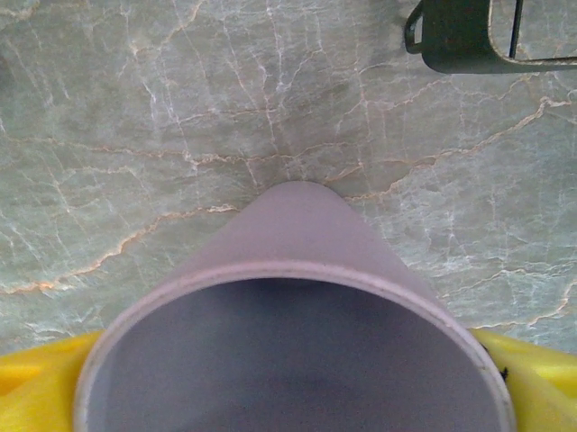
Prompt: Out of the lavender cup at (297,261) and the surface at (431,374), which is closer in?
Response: lavender cup at (297,261)

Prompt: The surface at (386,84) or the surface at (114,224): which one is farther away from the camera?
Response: surface at (114,224)

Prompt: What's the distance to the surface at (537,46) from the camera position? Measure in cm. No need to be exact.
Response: 16

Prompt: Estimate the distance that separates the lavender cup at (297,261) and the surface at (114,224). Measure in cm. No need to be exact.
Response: 17

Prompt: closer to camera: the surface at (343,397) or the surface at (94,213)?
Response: surface at (343,397)

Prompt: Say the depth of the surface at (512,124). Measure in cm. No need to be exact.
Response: 17

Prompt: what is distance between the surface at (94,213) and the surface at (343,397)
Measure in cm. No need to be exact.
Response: 16

